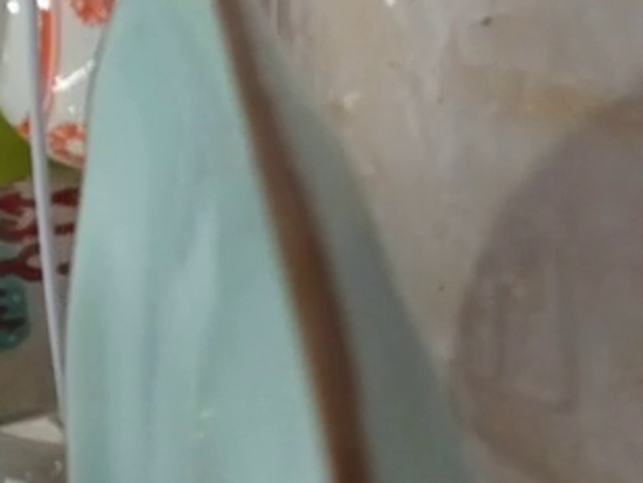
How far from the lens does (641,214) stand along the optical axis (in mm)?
213

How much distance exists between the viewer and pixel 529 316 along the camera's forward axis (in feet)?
0.806

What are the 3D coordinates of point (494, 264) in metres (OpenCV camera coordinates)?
(0.042, 0.006, 0.255)

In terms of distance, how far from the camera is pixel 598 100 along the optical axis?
0.220 m

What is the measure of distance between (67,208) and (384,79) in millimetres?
132

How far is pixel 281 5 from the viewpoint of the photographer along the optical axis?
327mm

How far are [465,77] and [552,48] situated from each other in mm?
31

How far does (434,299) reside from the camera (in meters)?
0.277

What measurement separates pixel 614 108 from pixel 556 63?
0.020 m

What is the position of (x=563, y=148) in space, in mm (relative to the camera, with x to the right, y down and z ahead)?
(54, -21, 231)

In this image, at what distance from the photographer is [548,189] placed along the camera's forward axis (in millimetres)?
236

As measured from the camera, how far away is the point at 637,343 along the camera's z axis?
21.7 centimetres

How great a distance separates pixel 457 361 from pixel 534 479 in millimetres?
38

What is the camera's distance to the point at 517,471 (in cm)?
25.6

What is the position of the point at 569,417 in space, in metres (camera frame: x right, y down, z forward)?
(0.057, 0.041, 0.238)

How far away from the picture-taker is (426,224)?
276 millimetres
